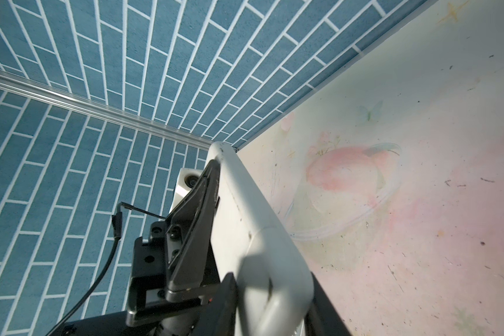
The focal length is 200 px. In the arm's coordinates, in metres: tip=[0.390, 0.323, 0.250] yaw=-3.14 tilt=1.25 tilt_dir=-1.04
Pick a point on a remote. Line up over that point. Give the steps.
Remote: at (248, 228)
Spot straight below the gripper: (265, 282)
Gap right in the image ≈ 0.007 m, after correcting for the viewing angle (in raw pixels, the point is left of the landing spot)
Gap up in the image ≈ 0.020 m
Image right, in the arm's axes = (cos(yaw), sin(yaw)) = (cos(-3.14), sin(-3.14)) = (-1.000, -0.002)
Image up, in the arm's axes = (-sin(yaw), cos(yaw)) = (0.002, -1.000)
Move = gap right × image right + gap up × image up = 0.007 × (-1.000, -0.002) + 0.020 × (0.002, -1.000) = (-0.007, -0.020) m
New position = tip + move = (0.390, 0.323) + (-0.007, -0.020) = (0.383, 0.303) m
Length of the move = √((-0.007)² + (-0.020)²) = 0.021 m
Lined up before moving (within 0.02 m)? 0.021 ≥ 0.02, so no
